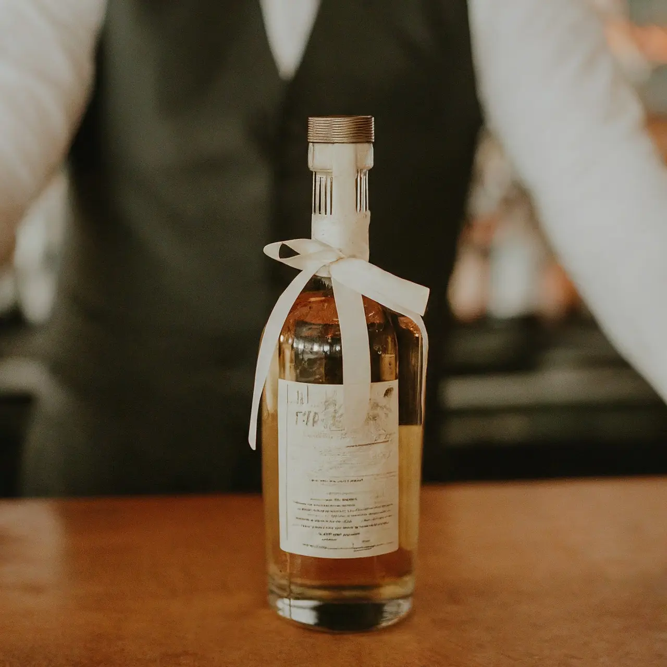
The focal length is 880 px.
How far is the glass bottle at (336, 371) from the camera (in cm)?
51.2
